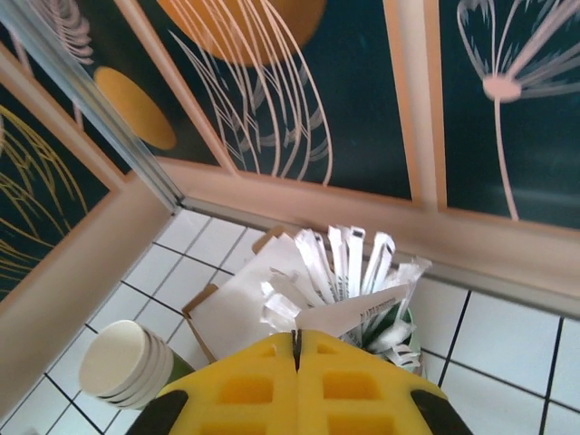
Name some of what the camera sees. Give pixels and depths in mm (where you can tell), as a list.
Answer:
- flat napkin box (237, 304): 539 mm
- white wrapped stick (362, 313)

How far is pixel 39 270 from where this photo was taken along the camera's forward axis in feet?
2.196

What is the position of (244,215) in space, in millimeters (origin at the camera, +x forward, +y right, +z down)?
(720, -91, -12)

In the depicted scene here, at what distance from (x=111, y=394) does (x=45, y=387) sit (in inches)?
13.33

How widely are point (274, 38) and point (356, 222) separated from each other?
29.6cm

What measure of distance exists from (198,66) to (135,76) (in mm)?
158

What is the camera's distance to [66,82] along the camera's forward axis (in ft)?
2.080

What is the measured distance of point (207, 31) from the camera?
0.408 metres

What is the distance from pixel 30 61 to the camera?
1.956 feet

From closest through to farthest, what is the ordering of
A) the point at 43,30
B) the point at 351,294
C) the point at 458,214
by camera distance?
the point at 351,294 < the point at 458,214 < the point at 43,30

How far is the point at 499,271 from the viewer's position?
46.3cm

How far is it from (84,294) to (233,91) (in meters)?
0.549

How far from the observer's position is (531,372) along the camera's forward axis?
393 millimetres

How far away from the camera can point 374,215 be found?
52.0 centimetres

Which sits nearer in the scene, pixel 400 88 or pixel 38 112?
pixel 400 88

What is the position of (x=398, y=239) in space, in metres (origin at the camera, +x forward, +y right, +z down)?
(0.535, 0.162, 0.027)

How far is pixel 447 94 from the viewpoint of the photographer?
1.047 ft
